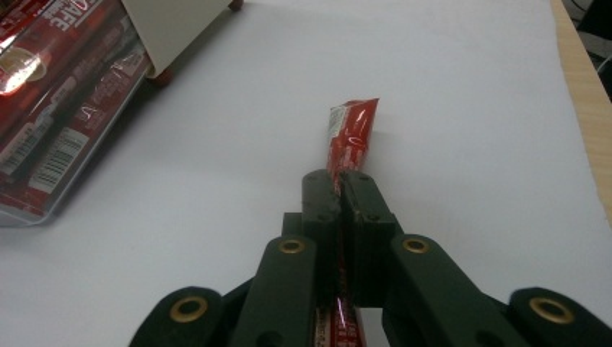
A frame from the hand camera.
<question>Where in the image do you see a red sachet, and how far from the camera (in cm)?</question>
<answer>(351,136), 13.5 cm</answer>
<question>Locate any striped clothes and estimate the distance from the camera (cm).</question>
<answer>No striped clothes in this image.</answer>
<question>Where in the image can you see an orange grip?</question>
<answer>Not in view.</answer>
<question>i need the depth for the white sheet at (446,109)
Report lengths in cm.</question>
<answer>Approx. 19.0 cm.</answer>
